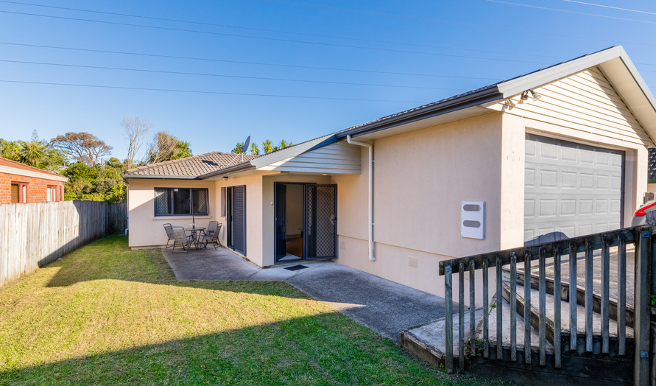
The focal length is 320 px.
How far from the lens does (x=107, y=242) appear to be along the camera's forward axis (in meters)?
12.8

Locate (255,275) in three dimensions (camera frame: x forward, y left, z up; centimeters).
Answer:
(747, 169, -191)

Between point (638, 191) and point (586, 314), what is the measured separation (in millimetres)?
6191

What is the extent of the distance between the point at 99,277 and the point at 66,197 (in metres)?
17.7

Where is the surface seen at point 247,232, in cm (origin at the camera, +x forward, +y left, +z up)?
(915, 231, -112)

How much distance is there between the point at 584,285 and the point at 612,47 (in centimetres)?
416

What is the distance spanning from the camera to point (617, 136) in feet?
21.6

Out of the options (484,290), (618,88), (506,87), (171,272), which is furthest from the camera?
(171,272)

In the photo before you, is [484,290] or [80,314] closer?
[484,290]

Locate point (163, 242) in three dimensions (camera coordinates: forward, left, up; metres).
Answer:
(11.82, 6.06, -1.83)

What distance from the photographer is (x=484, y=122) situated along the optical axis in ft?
16.6

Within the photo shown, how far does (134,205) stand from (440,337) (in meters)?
11.1

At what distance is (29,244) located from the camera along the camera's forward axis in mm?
7433

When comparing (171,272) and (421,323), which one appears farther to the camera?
(171,272)

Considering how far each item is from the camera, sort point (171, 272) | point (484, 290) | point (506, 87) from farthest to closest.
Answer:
point (171, 272), point (506, 87), point (484, 290)

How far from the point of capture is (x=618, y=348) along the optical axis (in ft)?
9.15

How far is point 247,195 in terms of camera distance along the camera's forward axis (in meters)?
9.00

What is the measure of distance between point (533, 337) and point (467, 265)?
3.24ft

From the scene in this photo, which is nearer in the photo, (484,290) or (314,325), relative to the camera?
(484,290)

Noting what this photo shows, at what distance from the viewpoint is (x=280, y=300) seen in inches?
222

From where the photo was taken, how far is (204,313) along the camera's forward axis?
5.05 m

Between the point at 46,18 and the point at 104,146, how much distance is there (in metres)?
32.3

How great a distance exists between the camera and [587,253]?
279 centimetres
